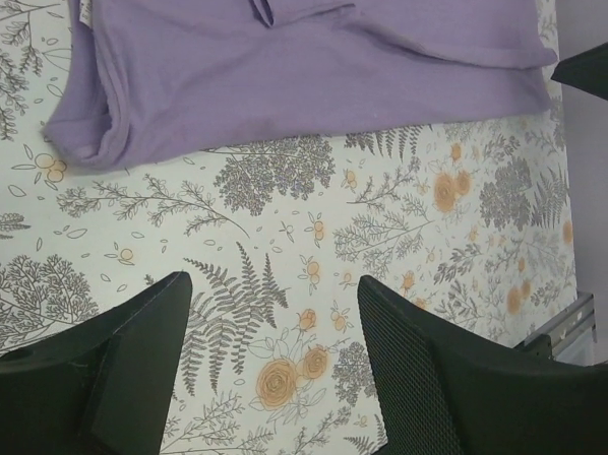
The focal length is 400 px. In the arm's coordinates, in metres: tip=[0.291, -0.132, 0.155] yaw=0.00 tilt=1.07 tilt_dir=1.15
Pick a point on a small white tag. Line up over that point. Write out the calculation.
Small white tag: pixel (89, 16)
Where the gripper would land: (147, 268)
Gap right in the image ≈ -0.041 m
Gap up in the image ≈ 0.150 m
Image right, in the arm's axes = (cos(yaw), sin(yaw)) = (cos(0.00), sin(0.00)) = (1.000, 0.000)
Image up, in the arm's axes = (-sin(yaw), cos(yaw)) = (0.000, 1.000)
Move = gap right · image right + gap up · image up = -0.041 · (1.000, 0.000) + 0.150 · (0.000, 1.000) = (-0.041, 0.150) m
Target = tip + move = (0.291, -0.132) + (-0.041, 0.150) = (0.250, 0.018) m
Distance to move = √((-0.041)² + 0.150²) = 0.156 m
Lined up before moving (within 0.02 m)? 0.156 ≥ 0.02, so no
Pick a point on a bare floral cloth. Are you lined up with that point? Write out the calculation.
Bare floral cloth: pixel (450, 211)
Where the gripper would land: (147, 268)
Gap right in the image ≈ 0.351 m
Gap up in the image ≈ 0.058 m
Image right, in the arm's axes = (cos(yaw), sin(yaw)) = (cos(0.00), sin(0.00)) = (1.000, 0.000)
Image up, in the arm's axes = (-sin(yaw), cos(yaw)) = (0.000, 1.000)
Move = gap right · image right + gap up · image up = 0.351 · (1.000, 0.000) + 0.058 · (0.000, 1.000) = (0.351, 0.058) m
Target = tip + move = (0.291, -0.132) + (0.351, 0.058) = (0.642, -0.074) m
Distance to move = √(0.351² + 0.058²) = 0.356 m
Lined up (within 0.02 m)? 0.356 ≥ 0.02, so no
